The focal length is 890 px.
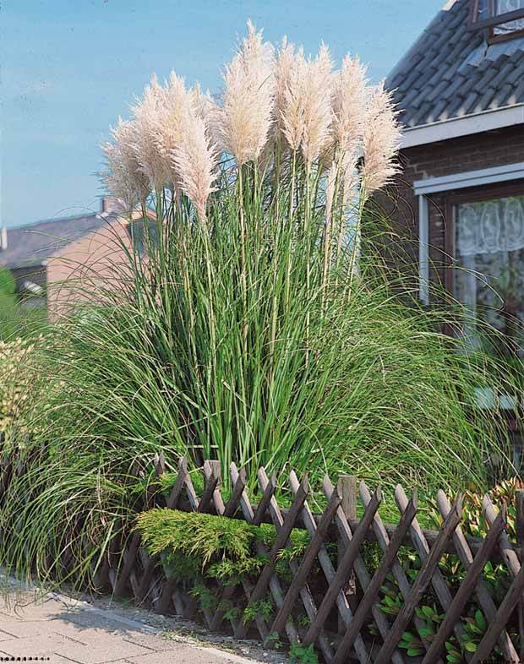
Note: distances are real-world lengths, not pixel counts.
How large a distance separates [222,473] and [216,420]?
294 millimetres

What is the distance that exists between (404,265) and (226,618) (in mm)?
2489

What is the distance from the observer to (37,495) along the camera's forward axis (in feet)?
17.0

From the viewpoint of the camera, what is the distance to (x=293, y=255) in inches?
203

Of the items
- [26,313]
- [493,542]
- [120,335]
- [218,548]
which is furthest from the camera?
[26,313]

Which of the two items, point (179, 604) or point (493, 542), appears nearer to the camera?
point (493, 542)

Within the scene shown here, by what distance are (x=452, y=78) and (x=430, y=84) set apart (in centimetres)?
25

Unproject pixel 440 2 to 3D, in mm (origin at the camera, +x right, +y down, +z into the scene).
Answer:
(2328, -4288, 11594)

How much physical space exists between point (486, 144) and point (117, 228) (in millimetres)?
4560

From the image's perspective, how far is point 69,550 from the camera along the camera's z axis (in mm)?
5352

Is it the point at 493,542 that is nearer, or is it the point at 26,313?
the point at 493,542

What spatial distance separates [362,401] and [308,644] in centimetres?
132

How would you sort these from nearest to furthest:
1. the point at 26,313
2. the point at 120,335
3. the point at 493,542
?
the point at 493,542
the point at 120,335
the point at 26,313

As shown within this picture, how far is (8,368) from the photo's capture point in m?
5.94

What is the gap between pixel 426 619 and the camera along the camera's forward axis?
11.8 ft

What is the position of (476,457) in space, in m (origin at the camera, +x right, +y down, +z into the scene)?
(1.24, 0.72, 5.14)

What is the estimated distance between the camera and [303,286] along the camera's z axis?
509cm

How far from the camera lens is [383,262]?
5.95 m

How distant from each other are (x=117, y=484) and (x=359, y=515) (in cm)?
134

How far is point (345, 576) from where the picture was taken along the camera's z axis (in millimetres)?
3830

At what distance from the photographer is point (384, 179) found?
18.8 feet

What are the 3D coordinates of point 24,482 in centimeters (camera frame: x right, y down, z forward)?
(-128, 82, 481)

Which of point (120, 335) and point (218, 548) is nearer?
point (218, 548)
